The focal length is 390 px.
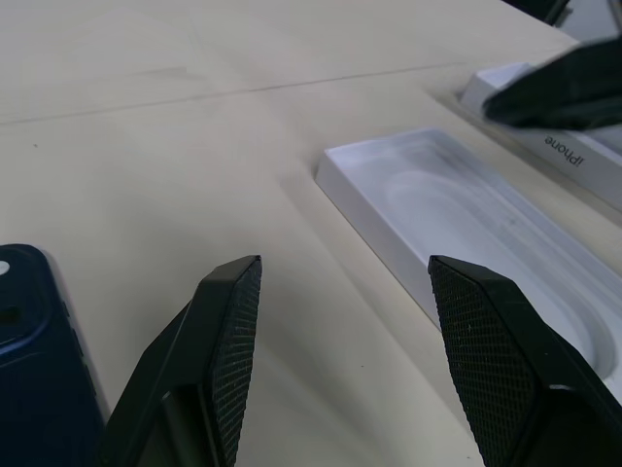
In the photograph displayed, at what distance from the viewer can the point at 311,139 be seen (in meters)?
0.25

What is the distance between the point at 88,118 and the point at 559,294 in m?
0.28

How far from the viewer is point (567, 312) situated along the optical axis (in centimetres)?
18.7

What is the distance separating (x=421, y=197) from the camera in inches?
8.64

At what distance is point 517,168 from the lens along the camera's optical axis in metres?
0.28

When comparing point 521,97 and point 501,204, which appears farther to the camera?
point 501,204

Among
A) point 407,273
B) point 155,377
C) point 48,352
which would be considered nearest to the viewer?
point 155,377

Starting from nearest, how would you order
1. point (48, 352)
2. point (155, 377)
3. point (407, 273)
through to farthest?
point (155, 377) < point (48, 352) < point (407, 273)

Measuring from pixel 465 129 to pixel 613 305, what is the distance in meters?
0.17

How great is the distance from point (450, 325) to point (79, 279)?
13.9 centimetres

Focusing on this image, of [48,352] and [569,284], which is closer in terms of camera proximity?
[48,352]

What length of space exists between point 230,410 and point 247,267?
3.2cm

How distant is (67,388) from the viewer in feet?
0.39

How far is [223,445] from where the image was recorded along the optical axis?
65 millimetres

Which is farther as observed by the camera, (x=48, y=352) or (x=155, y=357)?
(x=48, y=352)

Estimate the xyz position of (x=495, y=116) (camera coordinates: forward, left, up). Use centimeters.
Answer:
(15.6, -7.6, 4.9)

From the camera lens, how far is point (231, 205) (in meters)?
0.20

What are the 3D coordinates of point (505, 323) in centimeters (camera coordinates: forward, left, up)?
(6.6, -3.4, -1.5)

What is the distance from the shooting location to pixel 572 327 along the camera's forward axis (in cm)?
18.3

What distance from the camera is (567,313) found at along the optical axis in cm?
18.7

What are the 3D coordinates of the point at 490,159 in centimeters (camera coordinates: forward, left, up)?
(28.3, -13.4, 5.7)

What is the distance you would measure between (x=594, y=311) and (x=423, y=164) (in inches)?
4.70

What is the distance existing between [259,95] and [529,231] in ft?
0.64
